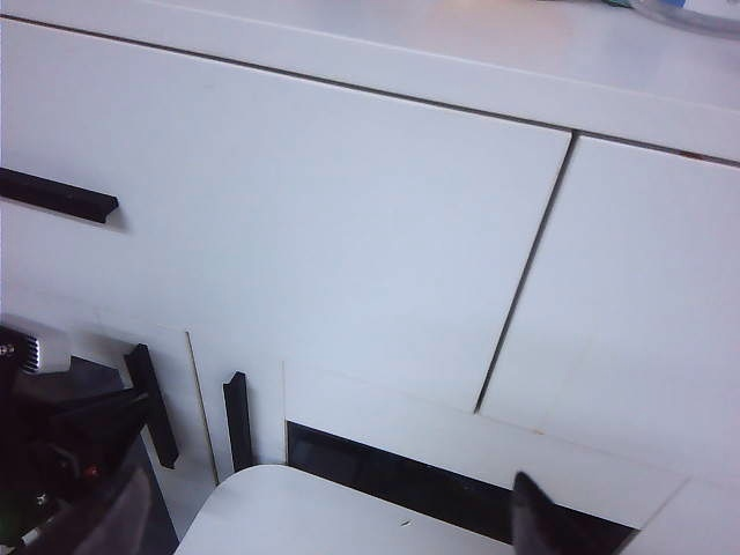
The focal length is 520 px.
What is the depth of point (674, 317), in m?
0.242
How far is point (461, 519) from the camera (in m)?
0.401
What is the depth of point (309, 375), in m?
0.349
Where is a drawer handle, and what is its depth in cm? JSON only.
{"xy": [24, 187], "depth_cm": 29.3}
